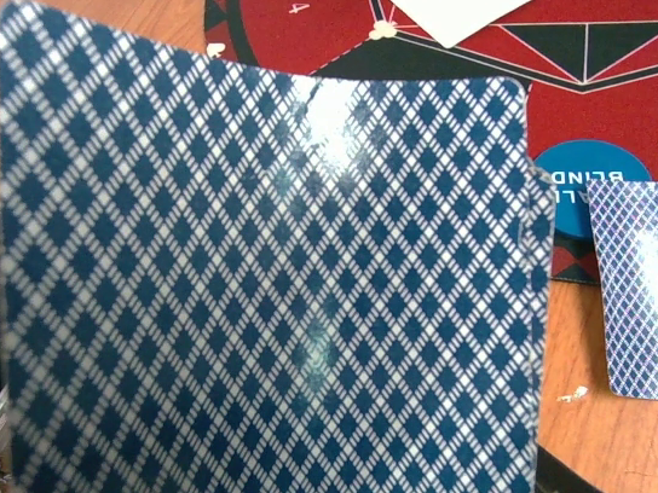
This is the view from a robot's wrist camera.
Q1. Which is farther away in this picture, the spot at column 254, row 337 or the spot at column 596, row 441? Use a full sentence.
A1. When the spot at column 254, row 337 and the spot at column 596, row 441 are compared by camera distance, the farther is the spot at column 596, row 441.

Q2. How far into the scene is the spot at column 544, row 99, counting from the camera, in mm? Use a full sentence.
A2. The spot at column 544, row 99 is at a depth of 227 millimeters.

Q3. Distance, the spot at column 461, row 34 to the spot at column 425, row 32, in mm? Use a full sentence.
A3. The direct distance between the spot at column 461, row 34 and the spot at column 425, row 32 works out to 20 millimeters.

Q4. Say the depth of the spot at column 423, row 492. In mm, please. Use a full sentence.
A4. The camera sees the spot at column 423, row 492 at a depth of 55 millimeters.

Q5. The spot at column 425, row 32 — depth, in mm? Use a full sentence.
A5. Judging by eye, the spot at column 425, row 32 is 264 millimeters from the camera.

